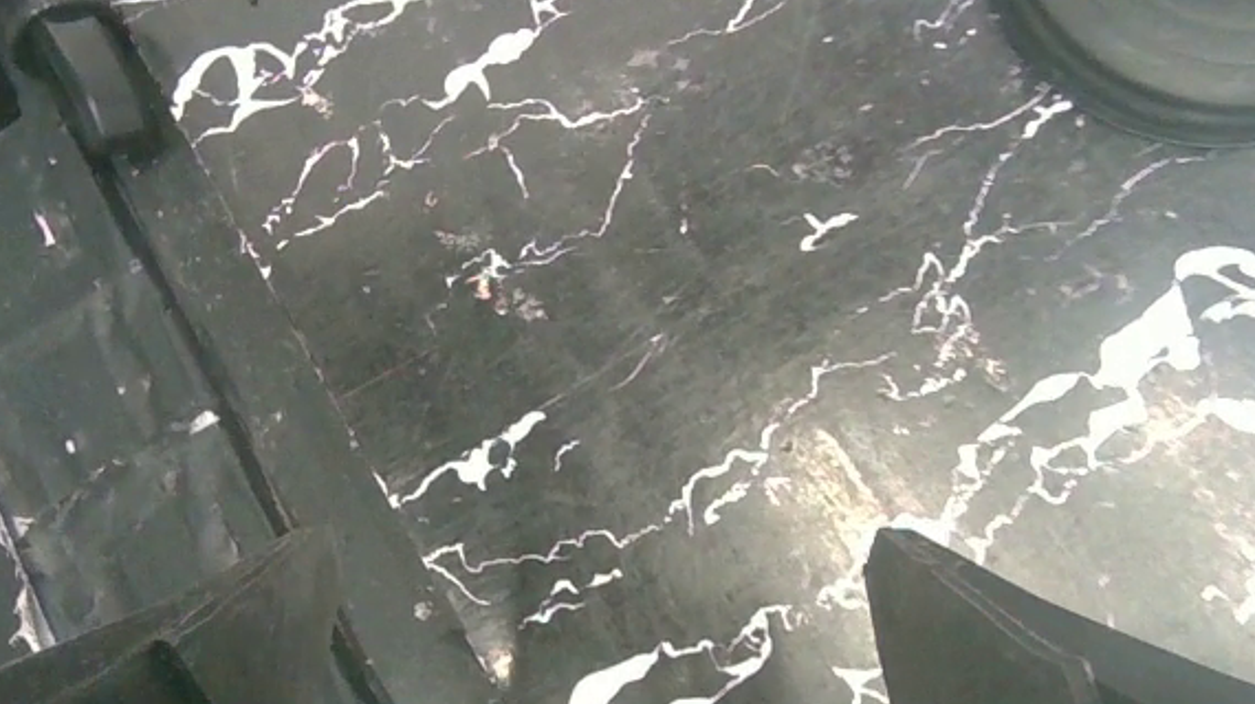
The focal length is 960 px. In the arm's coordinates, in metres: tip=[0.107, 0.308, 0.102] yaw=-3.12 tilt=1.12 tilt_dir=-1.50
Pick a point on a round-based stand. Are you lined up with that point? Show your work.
Round-based stand: pixel (1212, 7)
Spot straight below the gripper: (640, 588)
Offset right in the picture ~ 0.149 m
Offset up in the picture ~ 0.142 m
Picture right, in the arm's axes = (cos(yaw), sin(yaw)) = (cos(-3.12), sin(-3.12)) = (-1.000, -0.022)
Picture up, in the arm's axes = (-sin(yaw), cos(yaw)) = (0.022, -1.000)
Move = offset right * picture right + offset up * picture up = 0.149 * (-1.000, -0.022) + 0.142 * (0.022, -1.000) = (-0.146, -0.145) m
Target = tip + move = (0.107, 0.308) + (-0.146, -0.145) = (-0.039, 0.163) m
Distance to move = sqrt((-0.146)**2 + (-0.145)**2) = 0.206 m
Lined up (within 0.02 m)? 0.206 >= 0.02, so no
